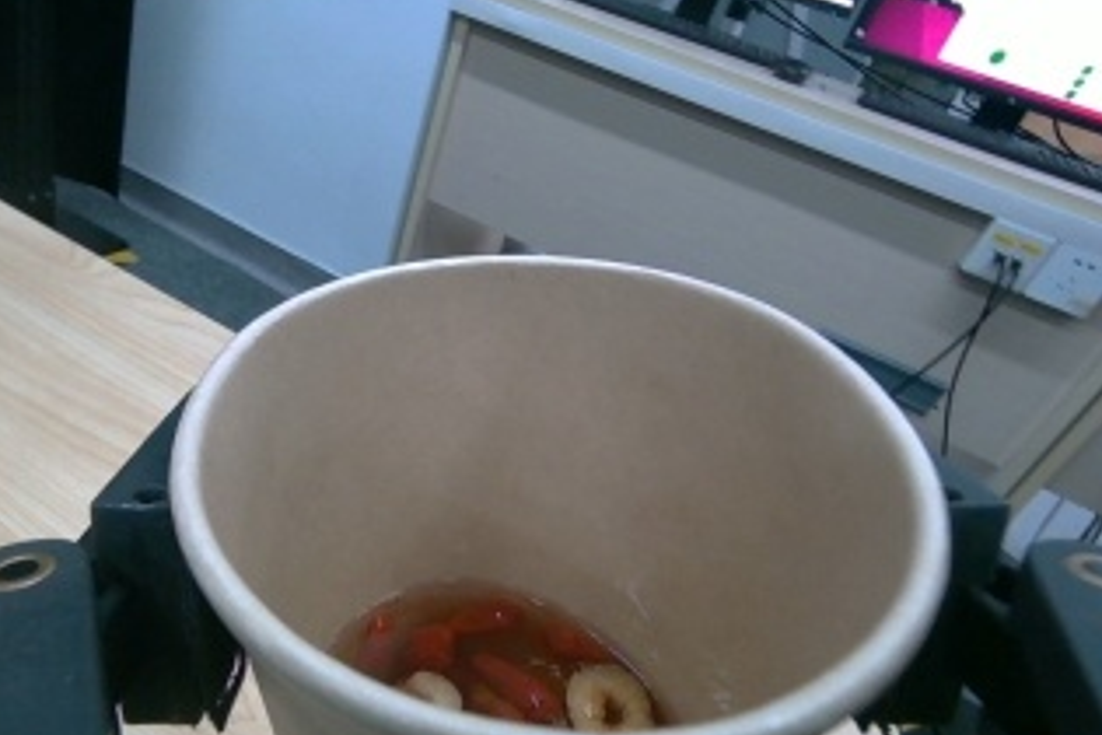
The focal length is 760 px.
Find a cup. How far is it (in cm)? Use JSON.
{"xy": [568, 428], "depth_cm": 11.5}
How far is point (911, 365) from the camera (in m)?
1.217
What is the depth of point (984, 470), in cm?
122.1
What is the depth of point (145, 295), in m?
0.459
